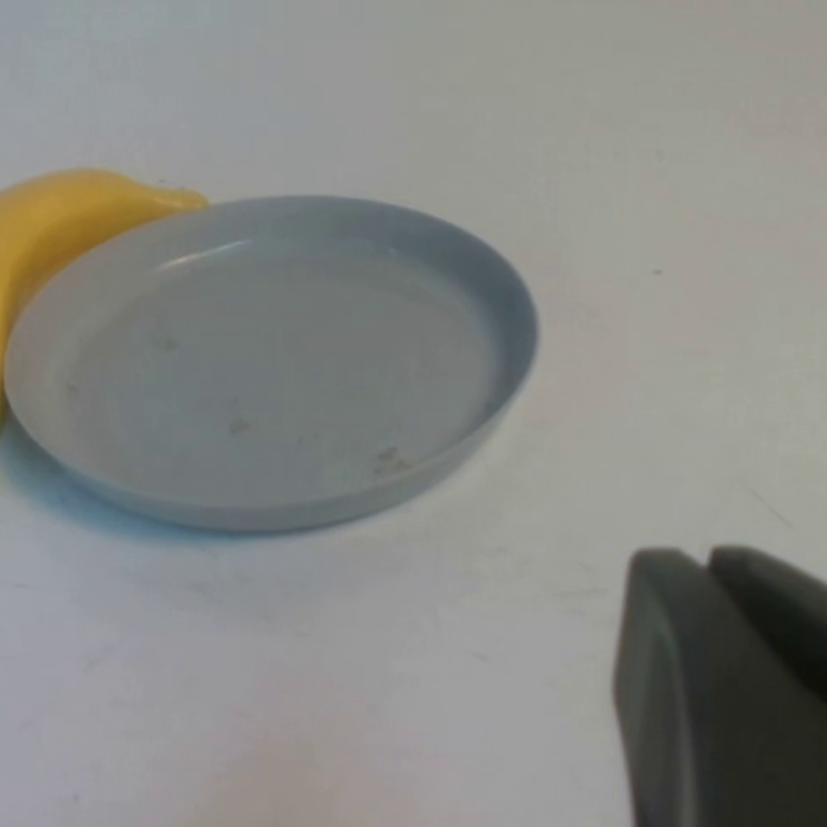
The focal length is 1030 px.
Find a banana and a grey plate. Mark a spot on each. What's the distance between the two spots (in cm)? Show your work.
Banana: pixel (47, 219), depth: about 40.7 cm
Grey plate: pixel (266, 362), depth: about 37.1 cm
Offset in the image plane: about 10.4 cm
Depth offset = 40.7 - 37.1 = 3.6 cm
Straight-line distance = sqrt(offset in the image plane^2 + depth offset^2) = sqrt(10.4^2 + 3.6^2) = 11.0 cm
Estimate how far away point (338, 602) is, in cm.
28.8
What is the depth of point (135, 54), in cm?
61.3
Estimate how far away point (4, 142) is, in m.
0.527
